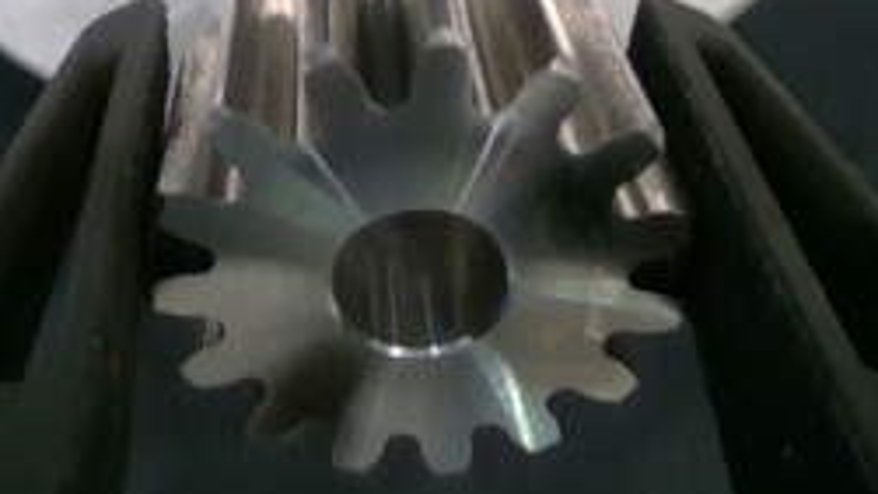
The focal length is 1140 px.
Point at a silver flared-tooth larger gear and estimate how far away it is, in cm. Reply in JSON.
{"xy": [421, 190], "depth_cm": 9.6}
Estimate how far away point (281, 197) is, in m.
0.096
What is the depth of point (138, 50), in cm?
11.5
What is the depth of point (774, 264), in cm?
8.5
